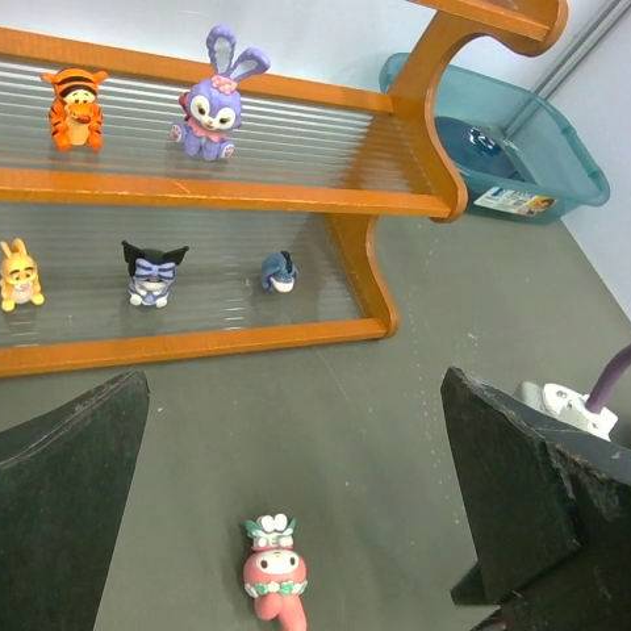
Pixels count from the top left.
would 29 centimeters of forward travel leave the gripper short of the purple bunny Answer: No.
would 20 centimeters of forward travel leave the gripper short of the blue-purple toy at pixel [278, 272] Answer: Yes.
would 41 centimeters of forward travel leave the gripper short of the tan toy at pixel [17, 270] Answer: No.
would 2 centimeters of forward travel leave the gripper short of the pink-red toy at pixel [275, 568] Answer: No.
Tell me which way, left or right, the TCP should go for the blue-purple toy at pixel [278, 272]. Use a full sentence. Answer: With the gripper as reference, the blue-purple toy at pixel [278, 272] sits to the left.
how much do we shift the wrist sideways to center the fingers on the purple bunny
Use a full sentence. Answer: The side offset from the fingertips to the purple bunny works out to 5.2 centimeters to the left.
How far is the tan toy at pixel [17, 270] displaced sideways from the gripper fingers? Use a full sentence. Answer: The sideways correction needed to align the end effector with the tan toy at pixel [17, 270] is 19.5 centimeters to the left.
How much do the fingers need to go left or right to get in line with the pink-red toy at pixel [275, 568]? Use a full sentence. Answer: The lateral offset of the pink-red toy at pixel [275, 568] from the gripper fingertips is 1.0 centimeters to the left.
